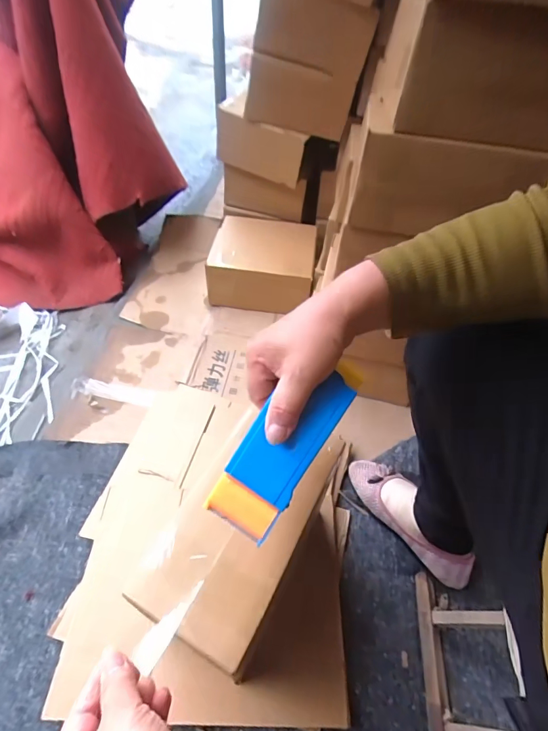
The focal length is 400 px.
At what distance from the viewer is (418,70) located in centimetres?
47.4

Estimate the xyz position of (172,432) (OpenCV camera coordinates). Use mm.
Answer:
(-202, 134, 790)

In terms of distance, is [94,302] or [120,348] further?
[94,302]

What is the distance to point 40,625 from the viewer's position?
583 millimetres

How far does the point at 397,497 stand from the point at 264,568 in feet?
1.138

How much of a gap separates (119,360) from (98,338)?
13.0cm

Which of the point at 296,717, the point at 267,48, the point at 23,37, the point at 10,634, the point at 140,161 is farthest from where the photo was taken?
the point at 140,161

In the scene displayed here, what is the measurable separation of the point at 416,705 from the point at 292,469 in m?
0.475

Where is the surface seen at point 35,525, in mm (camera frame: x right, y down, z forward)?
(-404, 272, 673)

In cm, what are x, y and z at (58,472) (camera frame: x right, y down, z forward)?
(-40.3, 20.0, 74.3)

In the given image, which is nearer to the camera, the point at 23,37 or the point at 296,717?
the point at 296,717

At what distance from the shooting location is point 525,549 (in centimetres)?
40.6

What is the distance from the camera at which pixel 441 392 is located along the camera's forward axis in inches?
19.06

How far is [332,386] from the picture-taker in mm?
331

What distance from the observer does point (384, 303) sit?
0.325 metres

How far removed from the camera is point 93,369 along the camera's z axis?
926 millimetres

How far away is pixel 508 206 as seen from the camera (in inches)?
12.94

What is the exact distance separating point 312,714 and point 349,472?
1.159ft

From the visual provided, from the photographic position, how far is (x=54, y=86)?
101.3 cm

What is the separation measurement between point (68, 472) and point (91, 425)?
0.337 feet

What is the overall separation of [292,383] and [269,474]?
8.2 cm

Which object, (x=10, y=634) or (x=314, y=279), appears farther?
(x=314, y=279)

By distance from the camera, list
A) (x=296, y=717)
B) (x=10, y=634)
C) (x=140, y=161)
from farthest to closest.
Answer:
(x=140, y=161) > (x=10, y=634) > (x=296, y=717)
